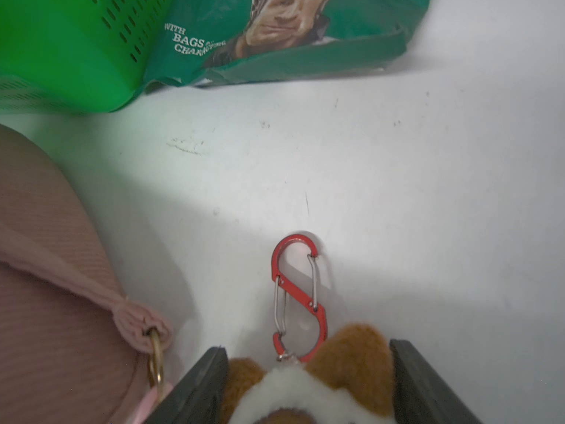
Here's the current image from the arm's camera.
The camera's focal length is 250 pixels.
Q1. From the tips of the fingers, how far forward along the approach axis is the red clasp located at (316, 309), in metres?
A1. 0.018

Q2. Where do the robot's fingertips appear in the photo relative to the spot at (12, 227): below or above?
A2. below

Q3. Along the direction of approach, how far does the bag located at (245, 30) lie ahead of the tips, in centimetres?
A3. 11.4

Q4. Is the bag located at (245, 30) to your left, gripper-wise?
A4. yes

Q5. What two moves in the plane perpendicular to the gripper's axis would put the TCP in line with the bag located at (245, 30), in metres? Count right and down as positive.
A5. -0.031, -0.112

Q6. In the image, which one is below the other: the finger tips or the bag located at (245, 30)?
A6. the finger tips

